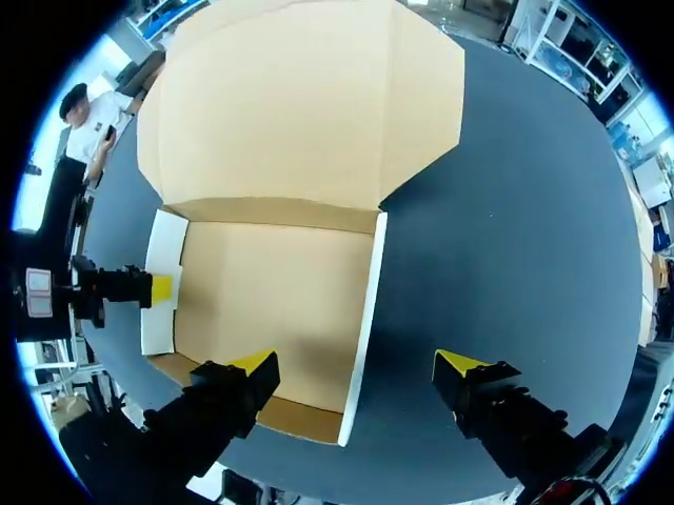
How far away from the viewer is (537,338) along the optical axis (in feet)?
0.442

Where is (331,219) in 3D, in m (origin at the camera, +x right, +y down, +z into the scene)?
(-0.014, -0.033, 0.143)

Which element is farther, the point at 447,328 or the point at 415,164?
the point at 447,328

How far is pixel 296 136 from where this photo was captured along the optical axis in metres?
0.102

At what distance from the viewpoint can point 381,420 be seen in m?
0.140

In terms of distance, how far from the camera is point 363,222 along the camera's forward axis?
0.138m

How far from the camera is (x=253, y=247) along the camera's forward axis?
0.535 ft

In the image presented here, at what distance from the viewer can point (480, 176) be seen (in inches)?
6.14

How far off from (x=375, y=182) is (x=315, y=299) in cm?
8.8

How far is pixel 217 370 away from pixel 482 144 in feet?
0.839

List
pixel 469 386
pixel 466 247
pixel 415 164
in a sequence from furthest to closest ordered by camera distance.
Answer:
pixel 466 247, pixel 415 164, pixel 469 386

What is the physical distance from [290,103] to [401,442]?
0.245 meters

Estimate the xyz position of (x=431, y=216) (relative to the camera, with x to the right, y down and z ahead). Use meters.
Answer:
(0.059, -0.040, 0.155)

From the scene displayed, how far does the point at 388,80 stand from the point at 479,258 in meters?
0.135

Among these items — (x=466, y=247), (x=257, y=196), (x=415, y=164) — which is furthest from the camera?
(x=466, y=247)

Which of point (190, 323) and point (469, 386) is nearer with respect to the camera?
point (469, 386)

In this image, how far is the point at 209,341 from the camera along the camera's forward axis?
157mm

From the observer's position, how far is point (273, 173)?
0.380ft

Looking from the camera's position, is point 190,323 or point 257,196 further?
point 190,323

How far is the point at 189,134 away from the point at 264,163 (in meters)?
0.075

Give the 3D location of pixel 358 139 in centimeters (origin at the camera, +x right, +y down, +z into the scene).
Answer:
(0.3, -6.6, 9.9)

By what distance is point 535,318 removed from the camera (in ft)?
0.451

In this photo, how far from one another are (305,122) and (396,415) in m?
0.202
